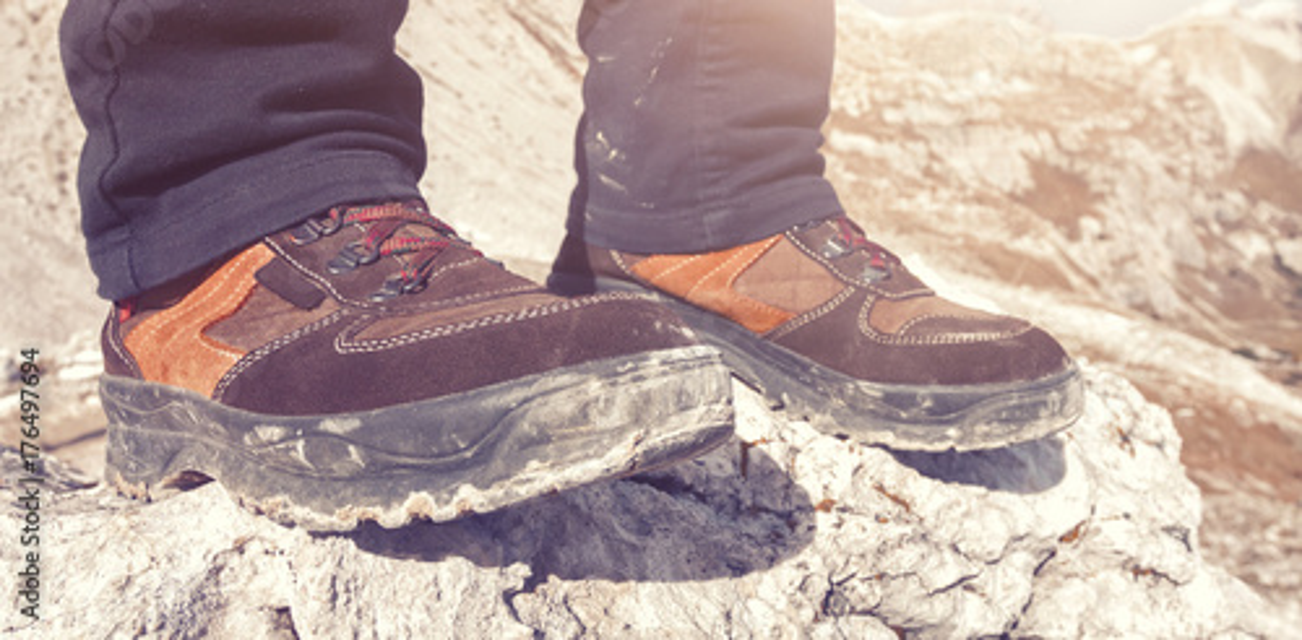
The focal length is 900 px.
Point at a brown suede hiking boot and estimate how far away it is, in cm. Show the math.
Location: (394, 381)
Edge pixels: (108, 375), (727, 386)
Span in the image = √((727 - 108)² + (386 - 375)²) = 619 px
Physical span ≈ 26.9 cm
Distance from the camera = focal length × physical span / span in the image = 900 × 26.9 / 619 = 39.1 cm
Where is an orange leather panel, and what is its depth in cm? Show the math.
Location: (188, 321)
Edge pixels: (152, 381), (264, 248)
Span in the image = √((264 - 152)² + (381 - 248)²) = 174 px
Physical span ≈ 8.2 cm
Distance from the camera = focal length × physical span / span in the image = 900 × 8.2 / 174 = 42.4 cm
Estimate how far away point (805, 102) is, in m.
0.581
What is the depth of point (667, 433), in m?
0.367
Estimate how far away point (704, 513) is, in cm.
52.2
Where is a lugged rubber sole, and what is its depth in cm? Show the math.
Location: (423, 440)
Edge pixels: (110, 466), (730, 420)
Span in the image = √((730 - 110)² + (466 - 420)²) = 622 px
Physical span ≈ 25.9 cm
Distance from the camera = focal length × physical span / span in the image = 900 × 25.9 / 622 = 37.5 cm
